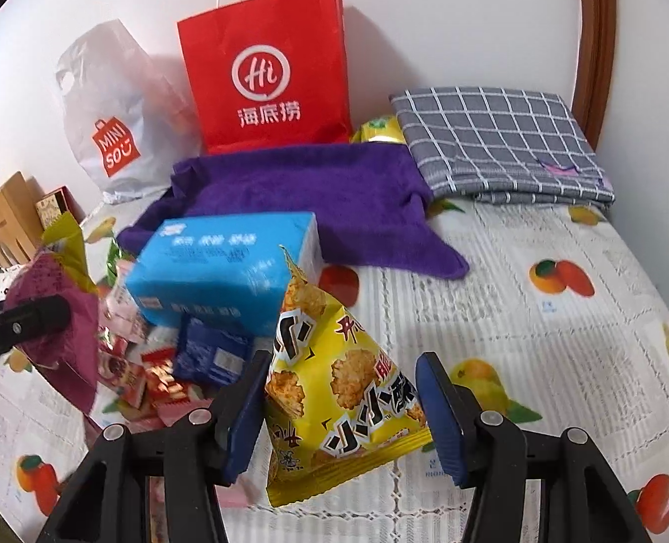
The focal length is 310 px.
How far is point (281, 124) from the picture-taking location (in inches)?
16.00

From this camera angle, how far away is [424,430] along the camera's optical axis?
0.110 metres

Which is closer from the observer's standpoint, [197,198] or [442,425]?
[442,425]

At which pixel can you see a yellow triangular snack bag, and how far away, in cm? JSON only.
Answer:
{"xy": [339, 388], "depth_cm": 9.1}

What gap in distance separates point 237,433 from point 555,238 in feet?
1.191

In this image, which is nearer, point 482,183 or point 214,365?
point 214,365

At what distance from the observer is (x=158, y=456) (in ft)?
0.195

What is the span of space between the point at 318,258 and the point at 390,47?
39.9 centimetres

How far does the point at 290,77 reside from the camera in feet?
1.160

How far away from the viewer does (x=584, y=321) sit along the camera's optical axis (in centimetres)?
20.4

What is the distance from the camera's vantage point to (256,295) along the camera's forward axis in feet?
0.658

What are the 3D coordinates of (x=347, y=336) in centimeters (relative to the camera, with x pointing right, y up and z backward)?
(0.4, -2.0, -9.5)

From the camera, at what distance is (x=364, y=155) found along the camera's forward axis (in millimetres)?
409

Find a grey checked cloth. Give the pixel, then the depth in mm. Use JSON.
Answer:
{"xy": [498, 139], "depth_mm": 382}

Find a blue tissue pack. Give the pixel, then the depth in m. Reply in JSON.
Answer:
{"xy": [224, 269], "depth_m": 0.206}

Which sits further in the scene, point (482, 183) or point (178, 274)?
point (482, 183)

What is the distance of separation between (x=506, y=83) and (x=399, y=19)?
22.0 cm

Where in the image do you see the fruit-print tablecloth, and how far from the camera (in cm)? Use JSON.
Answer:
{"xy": [539, 318], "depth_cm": 21.5}

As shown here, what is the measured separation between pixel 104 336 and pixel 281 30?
1.332ft

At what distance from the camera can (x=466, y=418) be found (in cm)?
7.0

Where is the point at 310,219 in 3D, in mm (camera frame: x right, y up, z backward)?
(-19, 42, -243)
